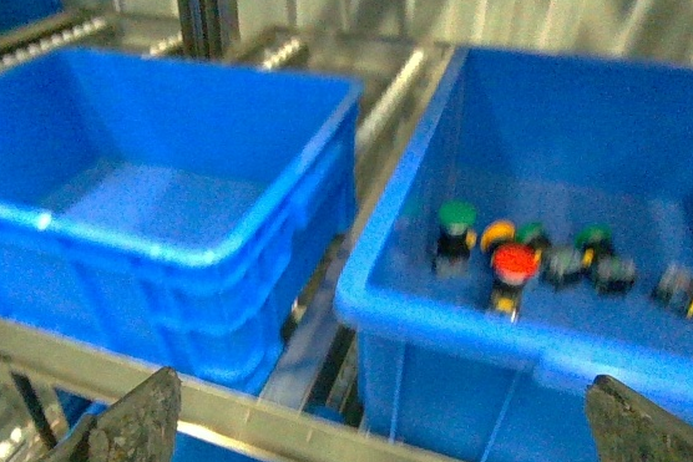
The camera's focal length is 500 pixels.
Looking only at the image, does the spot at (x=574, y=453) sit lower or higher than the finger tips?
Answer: In the image, the spot at (x=574, y=453) appears lower than the finger tips.
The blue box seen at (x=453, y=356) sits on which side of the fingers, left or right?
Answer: For the blue box seen at (x=453, y=356), it's right.
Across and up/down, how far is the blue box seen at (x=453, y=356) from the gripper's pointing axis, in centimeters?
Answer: Move 5.9cm to the right and 11.3cm down.
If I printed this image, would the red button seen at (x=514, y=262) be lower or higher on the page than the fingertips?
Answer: The red button seen at (x=514, y=262) is higher in the image.
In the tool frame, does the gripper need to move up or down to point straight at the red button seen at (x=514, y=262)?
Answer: You'd move down.
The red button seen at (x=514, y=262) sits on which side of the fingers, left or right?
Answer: For the red button seen at (x=514, y=262), it's right.
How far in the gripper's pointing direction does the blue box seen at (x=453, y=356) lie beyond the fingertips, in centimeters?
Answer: Approx. 14.6cm.
